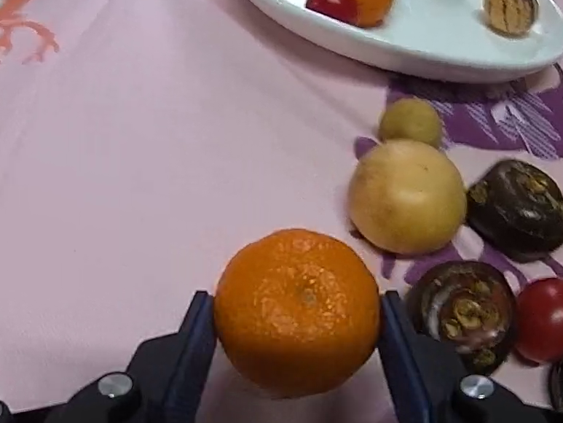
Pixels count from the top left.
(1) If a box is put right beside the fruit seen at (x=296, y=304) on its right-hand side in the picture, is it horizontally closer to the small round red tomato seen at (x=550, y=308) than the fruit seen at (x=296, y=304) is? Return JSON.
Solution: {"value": "yes"}
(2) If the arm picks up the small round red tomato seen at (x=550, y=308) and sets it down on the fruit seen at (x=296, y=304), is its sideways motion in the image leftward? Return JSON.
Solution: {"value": "yes"}
